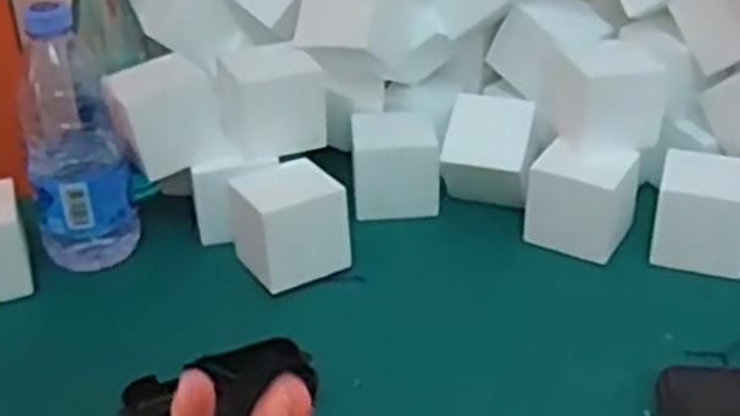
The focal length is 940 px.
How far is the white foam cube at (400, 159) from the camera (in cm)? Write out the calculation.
Endpoints: (395, 111), (395, 219)
Physical size ≈ 8.8 cm
Size in the image = 219 - 111 = 108 px
Depth = focal length · physical size / size in the image = 940 · 8.8 / 108 = 76.6 cm
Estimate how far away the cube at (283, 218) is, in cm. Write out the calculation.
Endpoints: (290, 160), (289, 290)
Physical size ≈ 9.6 cm
Size in the image = √((290 - 289)² + (290 - 160)²) = 130 px
Depth = focal length · physical size / size in the image = 940 · 9.6 / 130 = 69.4 cm
